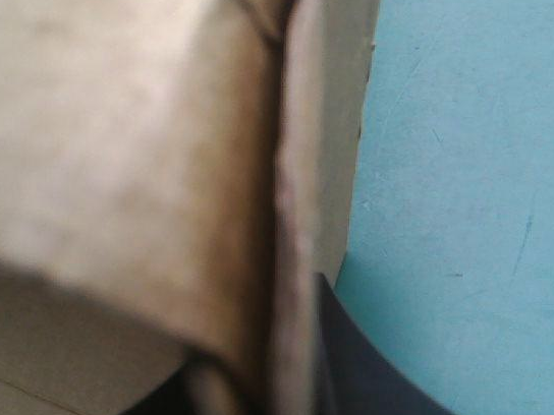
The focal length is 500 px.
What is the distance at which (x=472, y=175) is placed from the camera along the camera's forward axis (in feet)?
0.75

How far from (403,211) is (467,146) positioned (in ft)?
0.14

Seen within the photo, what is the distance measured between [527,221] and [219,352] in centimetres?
17.5

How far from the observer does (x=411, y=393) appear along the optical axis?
74 mm

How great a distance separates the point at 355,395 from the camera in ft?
0.24

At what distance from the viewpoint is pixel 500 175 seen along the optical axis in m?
0.23

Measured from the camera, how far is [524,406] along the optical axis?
190 mm

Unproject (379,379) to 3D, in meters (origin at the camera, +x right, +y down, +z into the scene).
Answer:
(0.015, 0.026, 0.077)

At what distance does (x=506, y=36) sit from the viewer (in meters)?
0.25

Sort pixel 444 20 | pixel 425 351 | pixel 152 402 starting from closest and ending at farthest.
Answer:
pixel 152 402
pixel 425 351
pixel 444 20

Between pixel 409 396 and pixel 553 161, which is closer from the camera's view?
pixel 409 396

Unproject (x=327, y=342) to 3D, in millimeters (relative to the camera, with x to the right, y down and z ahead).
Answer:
(9, 23, 88)

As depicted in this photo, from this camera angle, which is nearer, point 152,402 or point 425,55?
point 152,402

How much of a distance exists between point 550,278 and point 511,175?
0.05 meters

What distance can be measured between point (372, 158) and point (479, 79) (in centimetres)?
6.6

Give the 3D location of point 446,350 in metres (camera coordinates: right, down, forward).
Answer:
(0.067, 0.056, 0.203)

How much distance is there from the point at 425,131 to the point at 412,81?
3.0 centimetres

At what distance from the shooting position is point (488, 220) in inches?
8.60

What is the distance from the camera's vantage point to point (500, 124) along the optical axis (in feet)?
0.77

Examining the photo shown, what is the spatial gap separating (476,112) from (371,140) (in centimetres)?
5.1

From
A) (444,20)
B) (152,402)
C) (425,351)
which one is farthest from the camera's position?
(444,20)

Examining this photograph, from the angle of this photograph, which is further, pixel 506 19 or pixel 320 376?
pixel 506 19

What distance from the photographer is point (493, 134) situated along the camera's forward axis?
0.764ft
